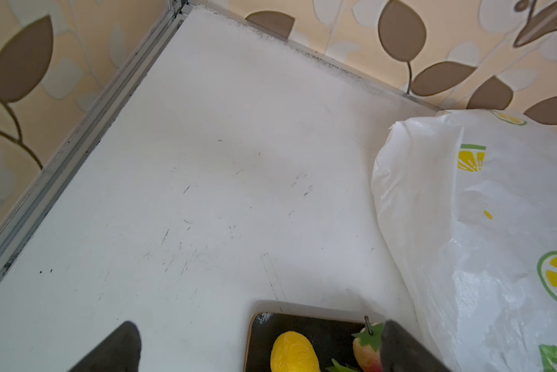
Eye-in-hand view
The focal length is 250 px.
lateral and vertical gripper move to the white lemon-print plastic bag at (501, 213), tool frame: Right: 291 mm, down: 70 mm.
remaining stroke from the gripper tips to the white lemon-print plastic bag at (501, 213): 196 mm.
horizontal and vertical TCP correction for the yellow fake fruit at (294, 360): Right: 36 mm, down: 179 mm.
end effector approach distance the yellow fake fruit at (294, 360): 103 mm.
